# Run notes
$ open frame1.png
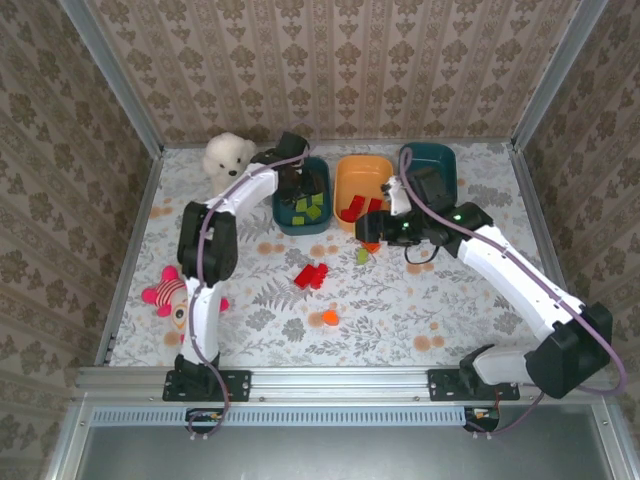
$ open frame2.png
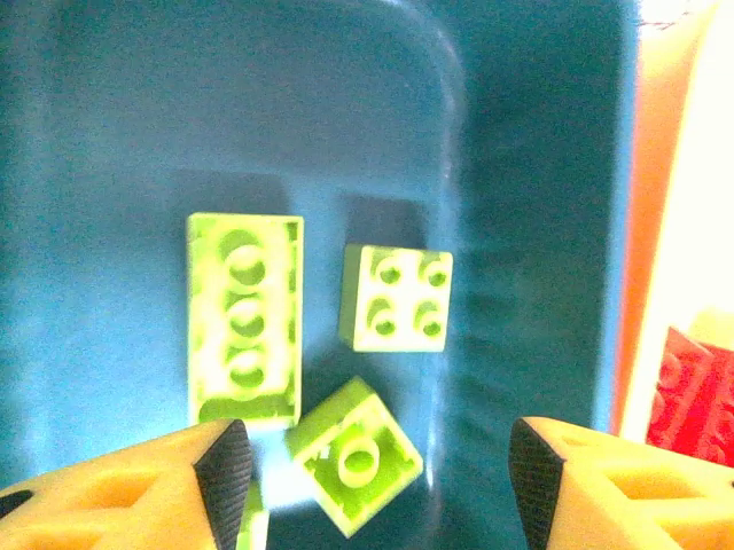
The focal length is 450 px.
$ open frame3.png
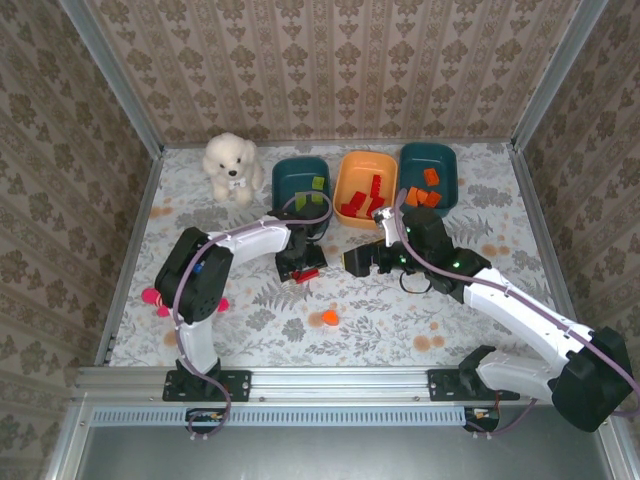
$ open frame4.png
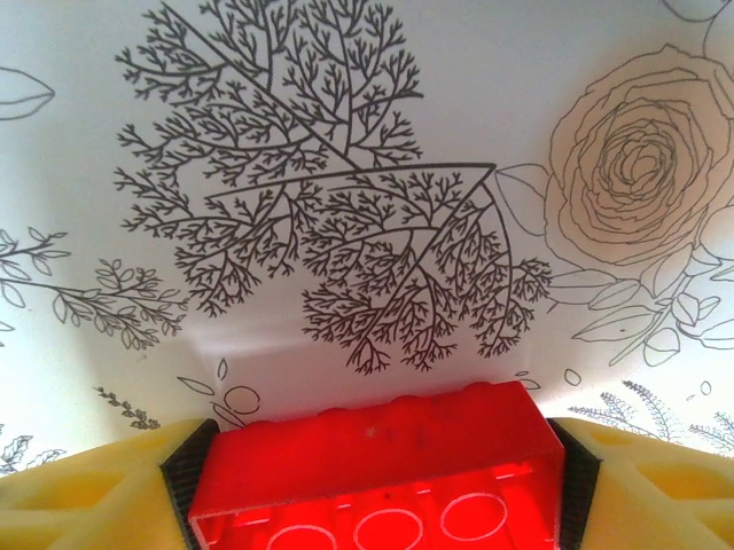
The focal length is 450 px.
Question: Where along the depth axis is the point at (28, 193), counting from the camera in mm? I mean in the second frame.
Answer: 121 mm

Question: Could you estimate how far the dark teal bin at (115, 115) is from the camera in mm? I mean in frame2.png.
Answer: 127 mm

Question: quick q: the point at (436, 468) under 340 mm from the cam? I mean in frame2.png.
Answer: yes

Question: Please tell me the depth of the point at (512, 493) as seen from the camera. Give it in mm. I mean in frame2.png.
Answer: 138 mm

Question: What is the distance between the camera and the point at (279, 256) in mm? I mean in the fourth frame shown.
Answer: 81 mm

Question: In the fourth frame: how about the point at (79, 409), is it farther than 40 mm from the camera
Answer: yes

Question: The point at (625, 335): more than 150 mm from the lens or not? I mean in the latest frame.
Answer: no

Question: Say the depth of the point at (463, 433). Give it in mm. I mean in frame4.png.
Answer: 84 mm

